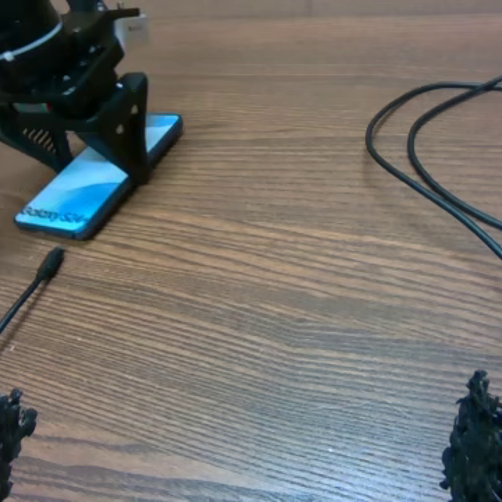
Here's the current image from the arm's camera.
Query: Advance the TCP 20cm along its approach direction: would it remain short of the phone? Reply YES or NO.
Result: YES
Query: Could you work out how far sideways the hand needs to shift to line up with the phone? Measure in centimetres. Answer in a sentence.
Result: The left-right offset of the phone with respect to the end effector is 12.9cm left.
